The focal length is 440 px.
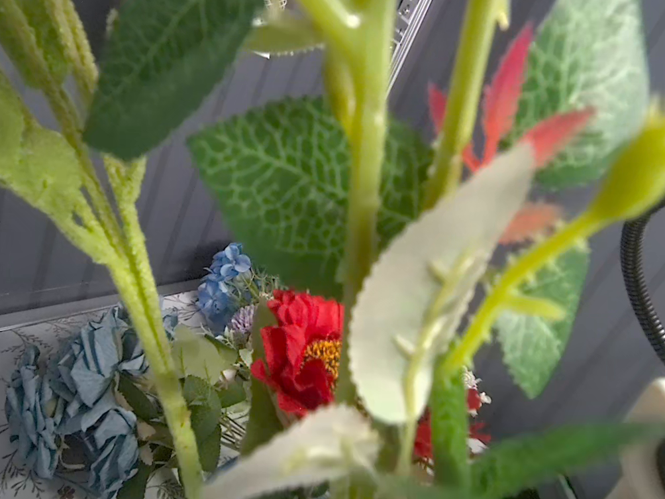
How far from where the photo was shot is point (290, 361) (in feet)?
0.478

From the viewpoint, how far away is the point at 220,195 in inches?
2.61

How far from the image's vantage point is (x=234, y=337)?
1.660ft

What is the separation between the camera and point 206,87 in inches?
2.77

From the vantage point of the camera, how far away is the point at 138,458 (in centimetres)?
37.0

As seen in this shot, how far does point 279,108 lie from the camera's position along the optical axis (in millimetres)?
63

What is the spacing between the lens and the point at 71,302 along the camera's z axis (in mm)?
570

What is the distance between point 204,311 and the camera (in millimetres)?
619

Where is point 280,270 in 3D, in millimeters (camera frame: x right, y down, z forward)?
(-8, 3, 70)

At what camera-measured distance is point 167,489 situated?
409 millimetres
